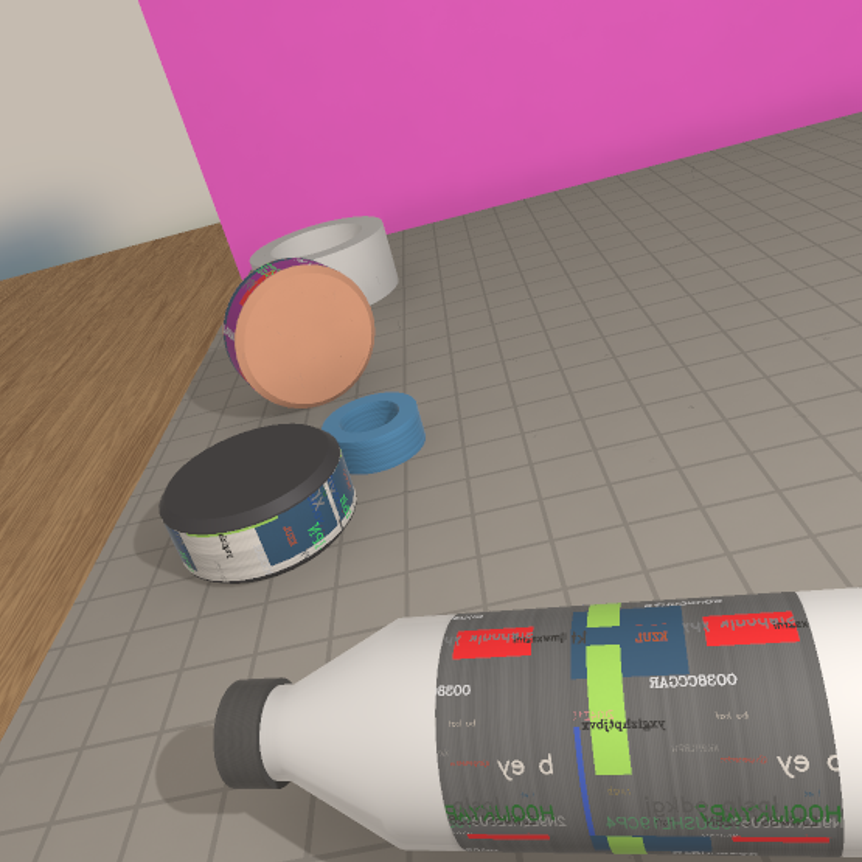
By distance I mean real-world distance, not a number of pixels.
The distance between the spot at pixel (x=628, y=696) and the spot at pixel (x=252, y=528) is 0.194 m.
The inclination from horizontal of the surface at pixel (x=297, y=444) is 0°.
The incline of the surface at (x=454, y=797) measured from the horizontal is 71°.
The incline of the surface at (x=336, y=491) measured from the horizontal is 90°.
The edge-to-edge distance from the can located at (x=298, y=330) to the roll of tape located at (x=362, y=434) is 0.048 m.
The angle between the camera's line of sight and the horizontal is 28°.
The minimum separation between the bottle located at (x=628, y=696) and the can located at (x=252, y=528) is 0.097 m.
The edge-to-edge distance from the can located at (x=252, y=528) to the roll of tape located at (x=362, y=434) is 0.007 m.
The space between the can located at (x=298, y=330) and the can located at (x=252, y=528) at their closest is 0.064 m.
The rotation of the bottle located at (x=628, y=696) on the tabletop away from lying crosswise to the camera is 10°.
